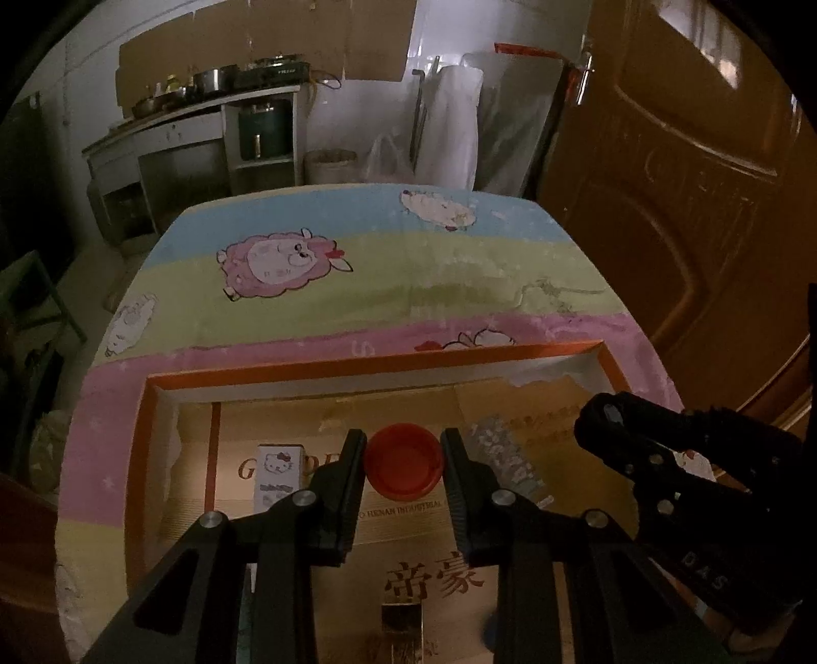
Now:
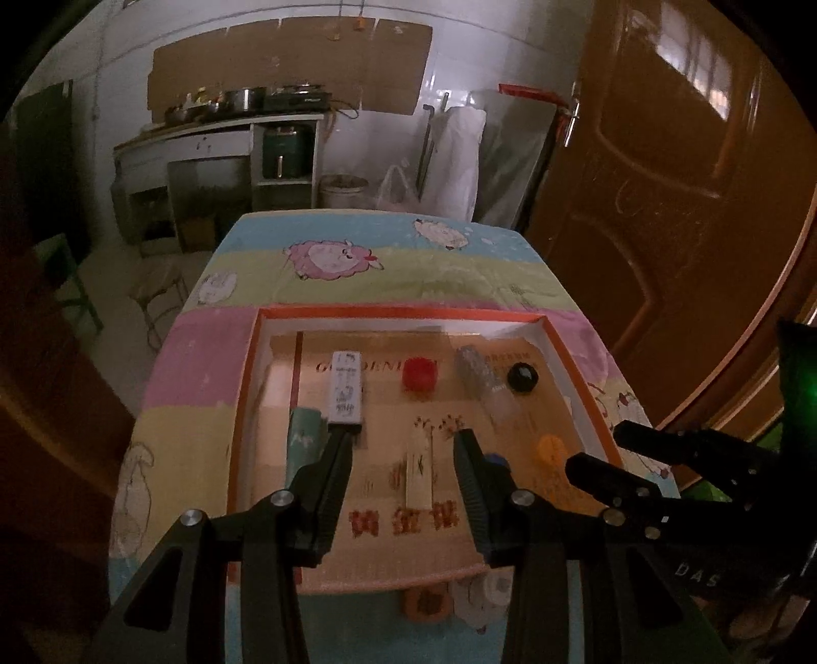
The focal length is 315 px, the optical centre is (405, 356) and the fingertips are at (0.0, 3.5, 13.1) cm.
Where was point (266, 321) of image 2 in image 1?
[163, 392]
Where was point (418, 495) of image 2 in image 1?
out of view
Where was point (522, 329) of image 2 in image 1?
[567, 363]
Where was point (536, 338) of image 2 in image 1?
[585, 374]
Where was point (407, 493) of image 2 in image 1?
out of view
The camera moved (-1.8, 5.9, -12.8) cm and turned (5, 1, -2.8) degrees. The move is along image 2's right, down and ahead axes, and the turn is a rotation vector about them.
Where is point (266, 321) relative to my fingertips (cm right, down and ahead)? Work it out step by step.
Same point in image 1: (163, 392)
Lens distortion: too large to triangulate
Depth ≈ 26.9 cm
Right of the camera ≈ -12.8 cm
Down from the camera ≈ -3.3 cm
Offset = (right, down, depth) - fingertips = (-12.8, -3.3, 26.9) - (0.0, 3.5, 13.1) = (-12.8, -6.8, 13.8) cm
Is that point where the fingertips would close? no
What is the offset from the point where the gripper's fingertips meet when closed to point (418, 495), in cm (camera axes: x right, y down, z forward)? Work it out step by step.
Same point in image 1: out of view, so can't triangulate
Depth ≈ 18.9 cm
Right of the camera ≈ 0.9 cm
Down from the camera ≈ 9.0 cm
Offset = (right, down, depth) - fingertips = (0.9, 9.0, 18.9) - (0.0, 3.5, 13.1) = (0.9, 5.5, 5.8) cm
Is that point where the fingertips would close? no
